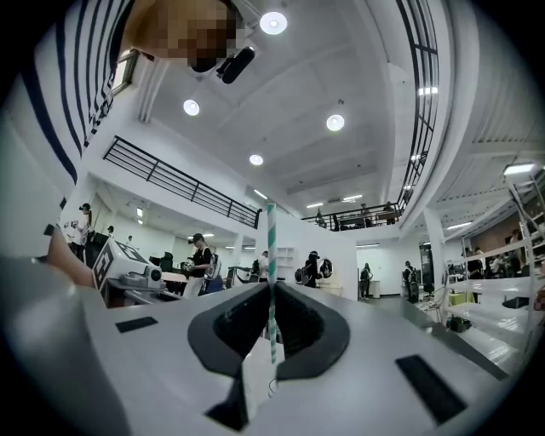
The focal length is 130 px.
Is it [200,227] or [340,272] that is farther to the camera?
[200,227]

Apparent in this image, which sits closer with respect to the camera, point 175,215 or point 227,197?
point 175,215

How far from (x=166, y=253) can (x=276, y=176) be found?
6049 millimetres

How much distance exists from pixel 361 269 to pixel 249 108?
24.989 feet

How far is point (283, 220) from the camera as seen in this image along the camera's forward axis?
484.3 centimetres

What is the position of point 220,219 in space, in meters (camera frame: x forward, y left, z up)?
(4.390, 1.910, -0.023)

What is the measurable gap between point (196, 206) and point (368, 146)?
7.083 metres

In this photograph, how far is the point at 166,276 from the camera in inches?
62.37

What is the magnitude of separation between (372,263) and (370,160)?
184.63 inches

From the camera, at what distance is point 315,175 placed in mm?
6513

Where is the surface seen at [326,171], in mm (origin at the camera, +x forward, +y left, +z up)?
(6097, -2716, 2416)

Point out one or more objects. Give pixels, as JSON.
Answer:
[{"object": "straw", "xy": [271, 248]}]

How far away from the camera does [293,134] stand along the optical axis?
4456mm

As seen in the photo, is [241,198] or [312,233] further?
[241,198]

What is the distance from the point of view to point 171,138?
3.423m

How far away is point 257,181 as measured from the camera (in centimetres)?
643.5

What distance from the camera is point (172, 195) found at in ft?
10.577

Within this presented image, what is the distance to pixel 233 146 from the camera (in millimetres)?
5120
